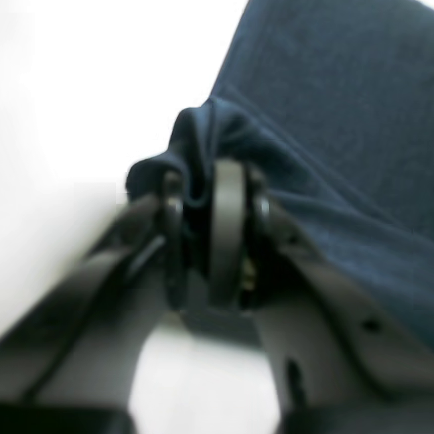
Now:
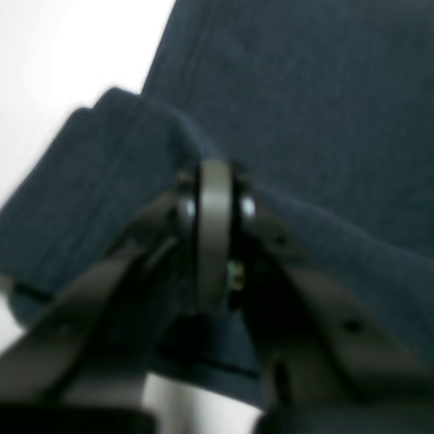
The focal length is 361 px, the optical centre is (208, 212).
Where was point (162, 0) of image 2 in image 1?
[241, 0]
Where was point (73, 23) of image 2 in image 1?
[171, 8]
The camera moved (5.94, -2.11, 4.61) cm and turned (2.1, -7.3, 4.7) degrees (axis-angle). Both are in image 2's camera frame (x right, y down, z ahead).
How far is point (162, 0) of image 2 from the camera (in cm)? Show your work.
Same point in image 1: (241, 0)
Lens distortion: small
Corrected for the turn = (241, 0) rotated by (-2.1, 7.3, -4.7) degrees = (270, 10)
Disparity in x = 270 - 162 = 108 px
Pixels from centre = 270 - 208 = 62 px
Depth = (focal length · move right - pixels from centre · move ahead) / disparity = (361 · 5.94 - 62 · 4.61) / 108 = (2144.34 - 285.82) / 108 = 1858.52 / 108 = 17.2 cm
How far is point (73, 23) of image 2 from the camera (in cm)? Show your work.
Same point in image 1: (171, 8)
Lens distortion: small
Corrected for the turn = (171, 8) rotated by (-2.1, 7.3, -4.7) degrees = (202, 28)
Disparity in x = 202 - 73 = 129 px
Pixels from centre = 202 - 208 = -6 px
Depth = (focal length · move right - pixels from centre · move ahead) / disparity = (361 · 5.94 - (-6) · 4.61) / 129 = (2144.34 - (-27.66)) / 129 = 2172 / 129 = 16.8 cm
